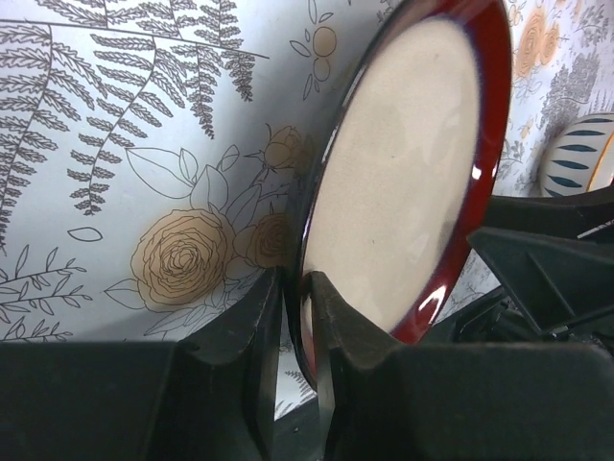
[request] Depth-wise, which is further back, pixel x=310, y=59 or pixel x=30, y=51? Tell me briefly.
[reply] Looks like pixel x=310, y=59.
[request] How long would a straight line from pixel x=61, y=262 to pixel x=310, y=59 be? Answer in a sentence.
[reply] They're about 0.111 meters apart.
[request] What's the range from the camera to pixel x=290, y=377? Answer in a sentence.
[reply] It's about 0.210 meters away.
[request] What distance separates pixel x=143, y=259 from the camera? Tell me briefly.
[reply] Roughly 0.126 meters.
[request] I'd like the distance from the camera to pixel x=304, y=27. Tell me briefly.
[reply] 0.137 meters.
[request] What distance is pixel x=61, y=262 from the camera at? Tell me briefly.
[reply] Roughly 0.109 meters.
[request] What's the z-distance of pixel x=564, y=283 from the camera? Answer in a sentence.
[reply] I'd say 0.223 meters.
